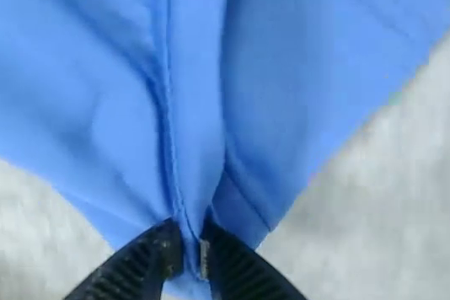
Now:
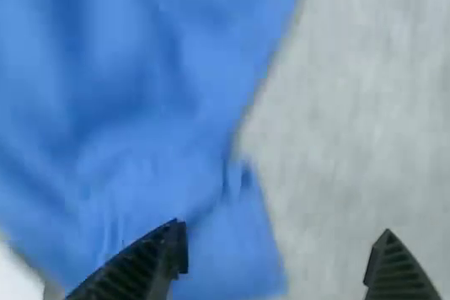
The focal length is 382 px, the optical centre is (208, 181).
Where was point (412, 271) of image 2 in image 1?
on the gripper
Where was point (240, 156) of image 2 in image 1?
hidden
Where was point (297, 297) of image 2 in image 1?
out of view
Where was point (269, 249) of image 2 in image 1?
out of view
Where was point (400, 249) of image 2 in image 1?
on the gripper
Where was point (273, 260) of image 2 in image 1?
out of view
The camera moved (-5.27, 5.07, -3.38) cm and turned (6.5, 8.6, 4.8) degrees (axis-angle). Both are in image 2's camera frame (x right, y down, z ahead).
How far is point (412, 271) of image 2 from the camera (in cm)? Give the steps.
Match in image 1: it moves with the camera, so can't triangulate
Depth ≈ 10.3 cm
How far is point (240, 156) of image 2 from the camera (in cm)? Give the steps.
Match in image 1: hidden, so can't triangulate
Depth ≈ 21.7 cm
